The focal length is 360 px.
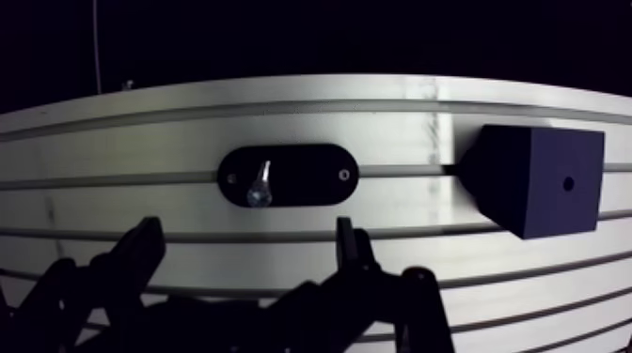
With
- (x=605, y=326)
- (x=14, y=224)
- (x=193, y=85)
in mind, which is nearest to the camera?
(x=193, y=85)

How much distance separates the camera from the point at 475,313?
296mm

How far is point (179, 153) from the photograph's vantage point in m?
0.268

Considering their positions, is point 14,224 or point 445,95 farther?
point 14,224

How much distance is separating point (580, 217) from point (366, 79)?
0.191 m

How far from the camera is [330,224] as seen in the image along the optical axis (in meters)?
0.278

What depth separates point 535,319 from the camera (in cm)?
30.0

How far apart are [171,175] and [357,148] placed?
0.149 metres

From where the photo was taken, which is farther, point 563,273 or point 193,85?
point 563,273

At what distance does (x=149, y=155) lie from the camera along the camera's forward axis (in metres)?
0.268

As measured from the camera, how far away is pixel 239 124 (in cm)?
26.4

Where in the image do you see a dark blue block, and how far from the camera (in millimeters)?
(541, 178), 201 millimeters

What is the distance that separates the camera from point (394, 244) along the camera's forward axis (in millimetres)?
283

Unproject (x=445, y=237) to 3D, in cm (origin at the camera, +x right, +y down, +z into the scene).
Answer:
(11.0, 4.3, 28.2)

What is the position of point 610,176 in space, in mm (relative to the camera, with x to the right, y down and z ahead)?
(302, -10, 271)

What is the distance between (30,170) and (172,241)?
0.168 metres

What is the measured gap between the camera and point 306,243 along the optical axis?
0.282 meters

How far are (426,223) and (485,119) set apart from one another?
0.322 feet
